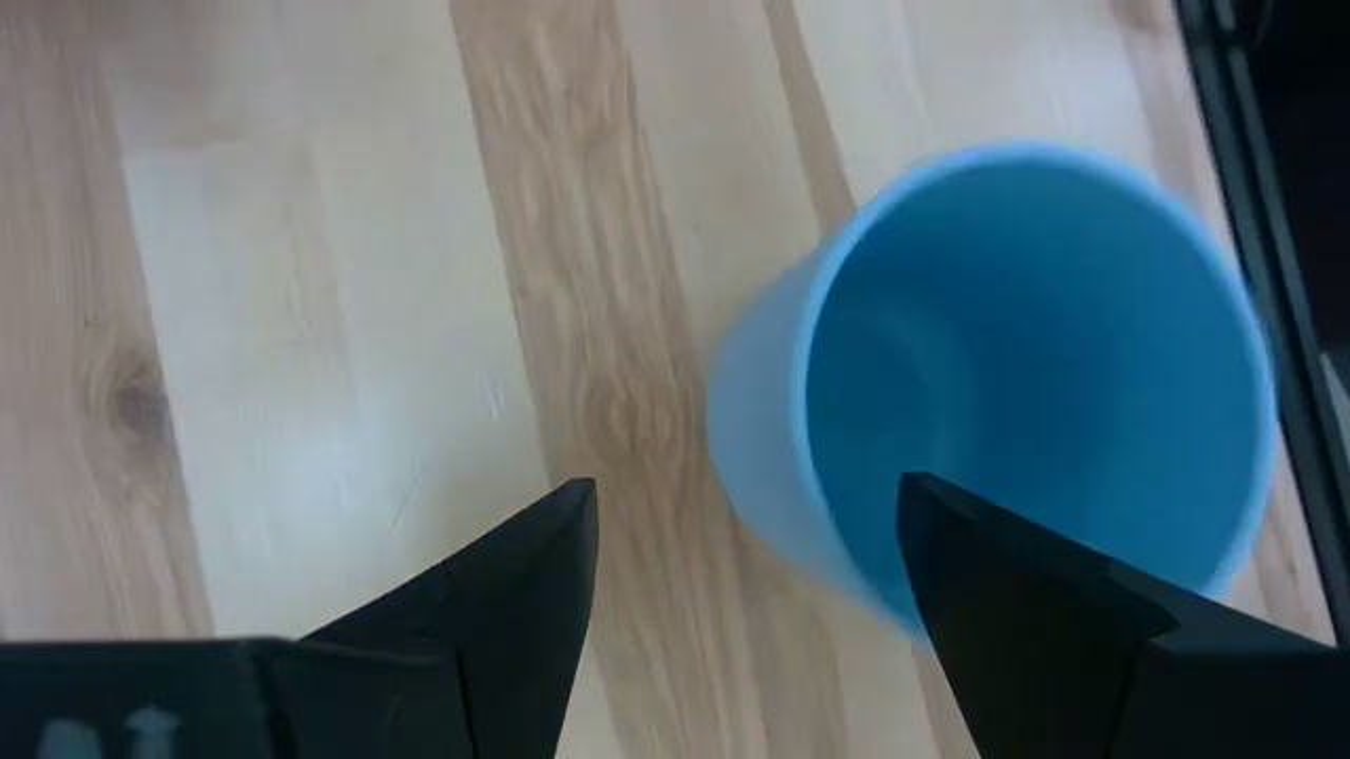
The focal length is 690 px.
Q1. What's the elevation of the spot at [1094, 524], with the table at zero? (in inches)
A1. It's 2.6 inches up.

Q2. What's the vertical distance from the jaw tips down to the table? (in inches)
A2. The drop is 3.2 inches.

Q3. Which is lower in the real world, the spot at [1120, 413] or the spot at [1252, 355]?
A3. The spot at [1120, 413] is lower.

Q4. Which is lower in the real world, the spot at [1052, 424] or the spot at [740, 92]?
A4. The spot at [740, 92] is lower.

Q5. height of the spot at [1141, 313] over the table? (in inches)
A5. Its height is 3.0 inches.

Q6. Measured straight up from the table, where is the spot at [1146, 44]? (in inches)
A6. It's 0.0 inches up.

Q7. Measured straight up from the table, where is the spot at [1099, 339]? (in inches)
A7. Its height is 2.6 inches.

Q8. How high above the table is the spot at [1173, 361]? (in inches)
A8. It's 3.1 inches up.

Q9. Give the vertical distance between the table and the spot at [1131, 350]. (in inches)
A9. It's 2.8 inches up.

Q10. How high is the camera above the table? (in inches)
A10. The camera is at 7.4 inches.

